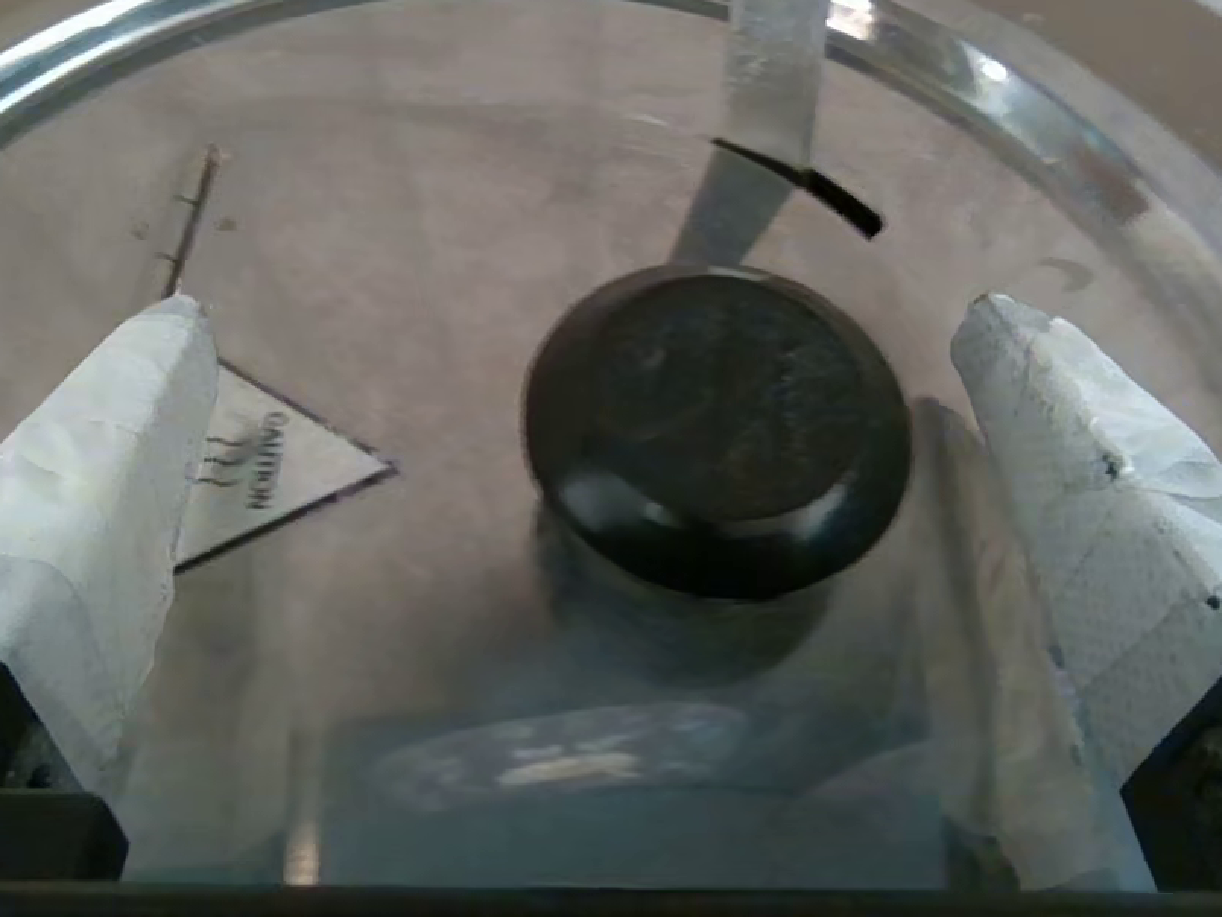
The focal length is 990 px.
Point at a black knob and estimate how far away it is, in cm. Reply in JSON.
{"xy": [719, 425], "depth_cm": 11.0}
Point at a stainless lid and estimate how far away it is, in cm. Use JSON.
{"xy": [440, 276], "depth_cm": 15.3}
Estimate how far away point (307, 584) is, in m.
0.126
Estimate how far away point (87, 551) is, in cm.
9.4
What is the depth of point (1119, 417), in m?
0.108
